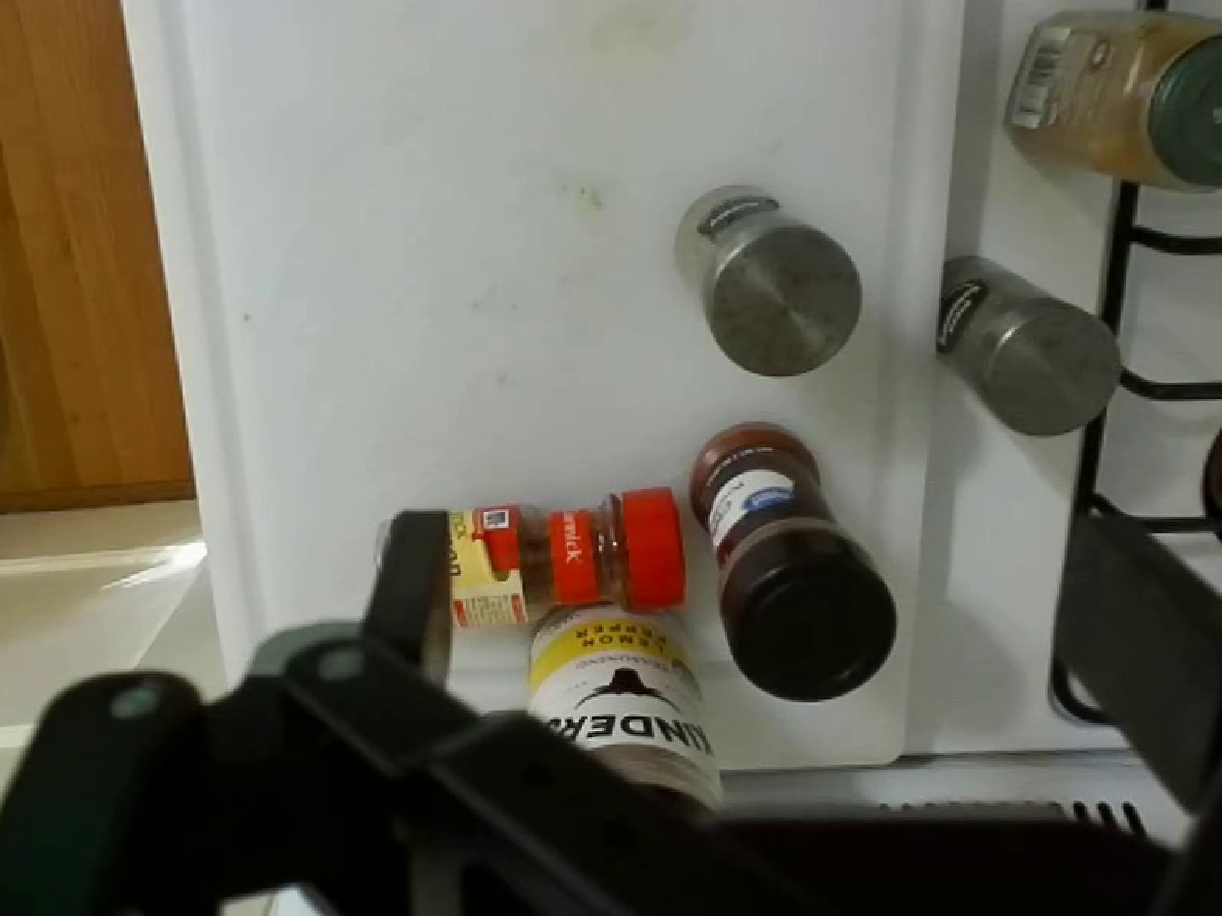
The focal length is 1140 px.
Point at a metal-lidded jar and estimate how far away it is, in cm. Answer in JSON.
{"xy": [775, 283], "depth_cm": 32.6}
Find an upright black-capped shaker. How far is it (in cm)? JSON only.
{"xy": [791, 558], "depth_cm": 33.5}
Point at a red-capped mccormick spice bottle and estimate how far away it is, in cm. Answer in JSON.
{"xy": [539, 558], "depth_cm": 41.1}
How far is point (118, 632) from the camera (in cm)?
109.0
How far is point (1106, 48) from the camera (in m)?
0.36
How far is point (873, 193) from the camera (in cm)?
40.6
